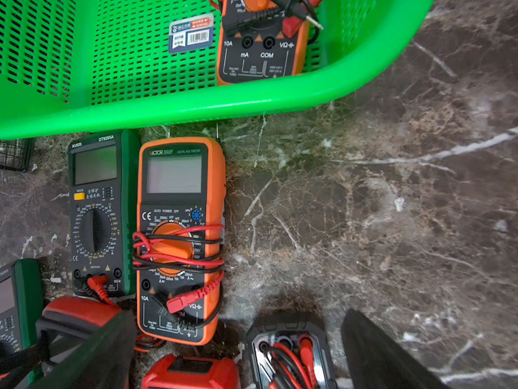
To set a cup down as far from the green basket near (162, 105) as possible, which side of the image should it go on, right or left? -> Right
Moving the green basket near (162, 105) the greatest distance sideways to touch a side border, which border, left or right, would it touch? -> Right
